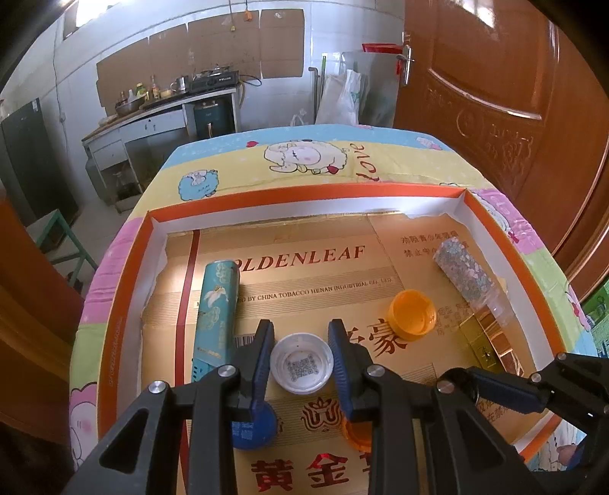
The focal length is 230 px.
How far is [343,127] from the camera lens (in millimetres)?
377

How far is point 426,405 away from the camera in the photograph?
61 mm

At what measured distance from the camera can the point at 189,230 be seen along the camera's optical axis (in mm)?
178

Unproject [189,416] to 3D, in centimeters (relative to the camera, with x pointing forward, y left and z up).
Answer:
(6.4, 4.1, -5.4)

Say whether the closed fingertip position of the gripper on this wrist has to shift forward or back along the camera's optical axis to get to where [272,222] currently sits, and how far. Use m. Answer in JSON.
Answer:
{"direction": "forward", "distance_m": 0.056}

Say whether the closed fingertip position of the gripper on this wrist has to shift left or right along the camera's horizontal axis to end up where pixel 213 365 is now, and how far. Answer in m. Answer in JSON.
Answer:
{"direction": "left", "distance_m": 0.044}

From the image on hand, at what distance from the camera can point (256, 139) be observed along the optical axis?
1.082 feet

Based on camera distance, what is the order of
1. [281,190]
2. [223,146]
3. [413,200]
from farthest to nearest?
[223,146], [413,200], [281,190]

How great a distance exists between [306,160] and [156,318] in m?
0.242

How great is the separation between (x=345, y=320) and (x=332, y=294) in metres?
0.020

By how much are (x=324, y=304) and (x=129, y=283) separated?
0.130 meters

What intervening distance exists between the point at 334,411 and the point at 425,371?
5.7 cm

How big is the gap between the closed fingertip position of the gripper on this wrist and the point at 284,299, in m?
0.022

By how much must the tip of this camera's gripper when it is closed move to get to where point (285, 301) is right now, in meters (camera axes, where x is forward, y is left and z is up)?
(0.011, 0.010, 0.013)

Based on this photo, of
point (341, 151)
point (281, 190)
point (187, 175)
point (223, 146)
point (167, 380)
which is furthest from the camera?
point (223, 146)

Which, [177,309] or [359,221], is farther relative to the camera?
[359,221]

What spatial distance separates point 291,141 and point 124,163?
1723 millimetres

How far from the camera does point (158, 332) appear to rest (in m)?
0.124

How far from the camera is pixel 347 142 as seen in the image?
1.048 feet

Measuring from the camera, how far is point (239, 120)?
4.366 feet

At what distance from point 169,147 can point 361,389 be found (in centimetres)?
190.0

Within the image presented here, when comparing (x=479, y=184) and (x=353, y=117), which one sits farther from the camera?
(x=353, y=117)

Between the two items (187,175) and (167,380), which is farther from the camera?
(187,175)

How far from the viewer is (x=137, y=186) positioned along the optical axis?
1396 millimetres

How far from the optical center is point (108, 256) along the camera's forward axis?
169mm

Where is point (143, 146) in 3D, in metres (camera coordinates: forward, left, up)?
(1.289, 1.200, 0.900)

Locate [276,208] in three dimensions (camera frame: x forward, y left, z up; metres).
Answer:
(0.180, 0.021, 0.046)
